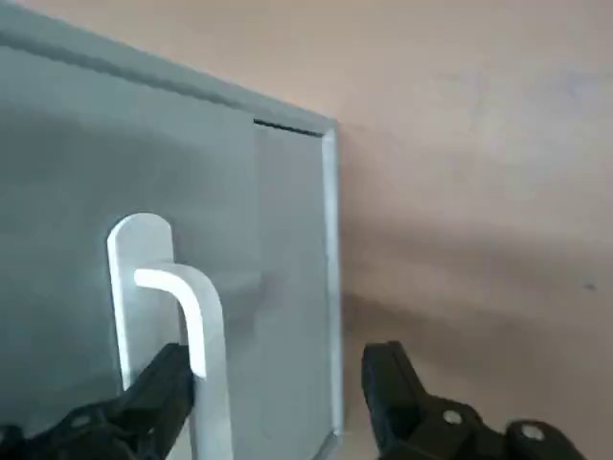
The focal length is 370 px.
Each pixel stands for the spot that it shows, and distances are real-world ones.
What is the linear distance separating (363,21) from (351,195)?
0.531ft

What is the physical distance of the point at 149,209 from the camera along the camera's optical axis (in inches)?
6.55

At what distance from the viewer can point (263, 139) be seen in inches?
10.19

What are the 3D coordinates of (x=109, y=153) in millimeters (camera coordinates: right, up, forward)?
(-80, 32, 148)

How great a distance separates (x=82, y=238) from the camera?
0.139 meters

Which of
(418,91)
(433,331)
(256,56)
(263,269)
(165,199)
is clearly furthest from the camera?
(256,56)

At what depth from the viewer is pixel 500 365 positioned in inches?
13.15

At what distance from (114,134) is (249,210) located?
0.101m

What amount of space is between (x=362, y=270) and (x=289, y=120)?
170mm

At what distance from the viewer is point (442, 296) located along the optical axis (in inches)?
13.66

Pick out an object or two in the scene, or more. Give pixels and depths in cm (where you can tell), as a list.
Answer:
- bench (478, 192): 32.1 cm
- gray drawer (66, 231): 13.4 cm
- handle (214, 368)

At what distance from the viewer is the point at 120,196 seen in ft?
0.502

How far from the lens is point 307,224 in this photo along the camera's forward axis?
0.330 metres

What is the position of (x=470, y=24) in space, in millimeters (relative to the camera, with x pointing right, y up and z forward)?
(134, 174, 305)

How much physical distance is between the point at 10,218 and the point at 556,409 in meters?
0.403

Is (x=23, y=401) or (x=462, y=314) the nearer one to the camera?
(x=23, y=401)

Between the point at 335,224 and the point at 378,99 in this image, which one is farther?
the point at 335,224

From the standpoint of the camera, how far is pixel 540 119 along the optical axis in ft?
0.966
